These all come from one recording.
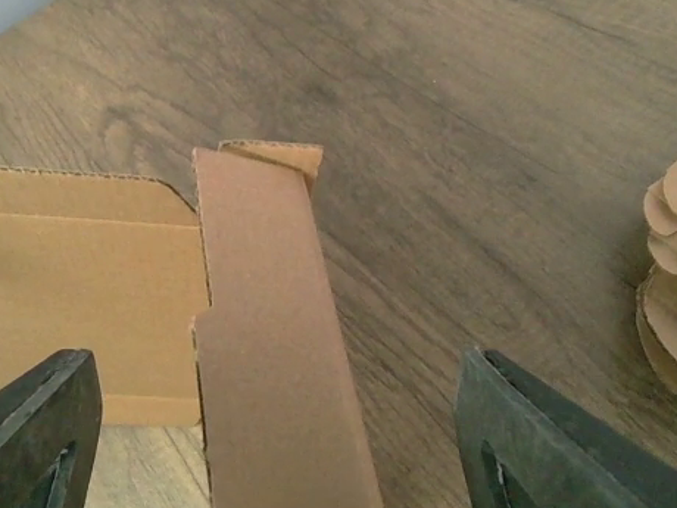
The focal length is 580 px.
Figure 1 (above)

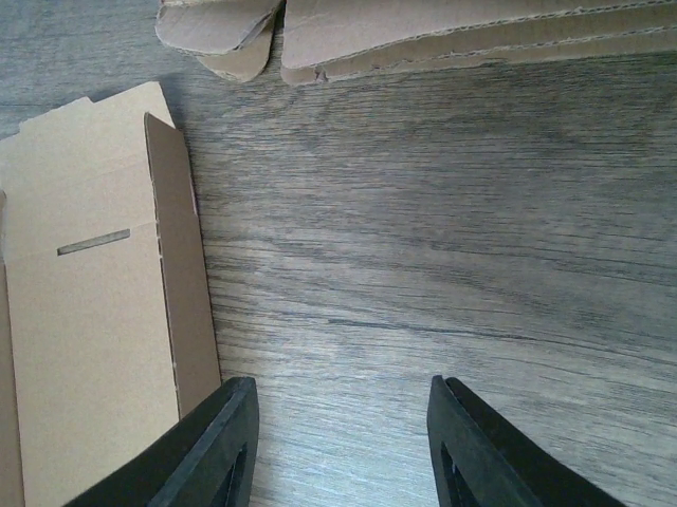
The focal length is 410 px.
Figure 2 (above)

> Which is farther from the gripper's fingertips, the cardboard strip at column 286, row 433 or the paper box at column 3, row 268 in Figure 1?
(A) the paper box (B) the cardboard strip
A
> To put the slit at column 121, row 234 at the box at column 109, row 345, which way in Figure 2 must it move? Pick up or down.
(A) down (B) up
A
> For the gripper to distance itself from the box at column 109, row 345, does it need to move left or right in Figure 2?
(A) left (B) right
B
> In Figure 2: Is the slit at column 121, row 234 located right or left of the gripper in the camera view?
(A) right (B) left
B
